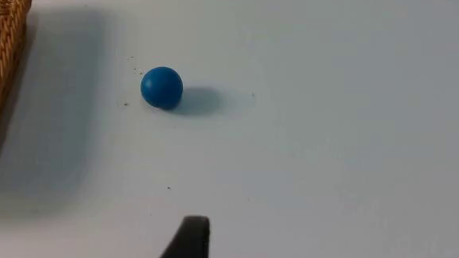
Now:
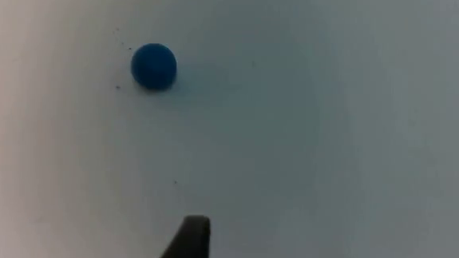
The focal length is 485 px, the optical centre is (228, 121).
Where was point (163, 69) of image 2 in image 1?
[171, 87]
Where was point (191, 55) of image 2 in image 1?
[198, 82]
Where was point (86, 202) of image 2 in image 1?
[89, 202]
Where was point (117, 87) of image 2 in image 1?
[127, 105]
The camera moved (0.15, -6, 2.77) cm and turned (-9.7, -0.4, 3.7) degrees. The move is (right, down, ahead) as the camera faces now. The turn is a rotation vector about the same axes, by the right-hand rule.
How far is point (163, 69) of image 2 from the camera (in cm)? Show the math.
Match in image 1: (171, 87)
Lens distortion: small
Without the rotation = (171, 87) rotated by (9.7, 0.4, -3.7) degrees = (168, 7)
Parallax in y = 7 - 69 = -62 px
Pixels from centre = 7 - 121 = -114 px
Depth = (focal length · move down - pixels from centre · move ahead) / parallax = (485 · (-6) - (-114) · 2.77) / (-62) = (-2910 - (-315.78)) / (-62) = -2594.22 / (-62) = 41.8 cm
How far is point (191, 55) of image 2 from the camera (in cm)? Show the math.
Match in image 1: (198, 82)
Lens distortion: small
Without the rotation = (198, 82) rotated by (9.7, 0.4, -3.7) degrees = (195, -1)
Parallax in y = -1 - 55 = -56 px
Pixels from centre = -1 - 121 = -122 px
Depth = (focal length · move down - pixels from centre · move ahead) / parallax = (485 · (-6) - (-122) · 2.77) / (-56) = (-2910 - (-337.94)) / (-56) = -2572.06 / (-56) = 45.9 cm
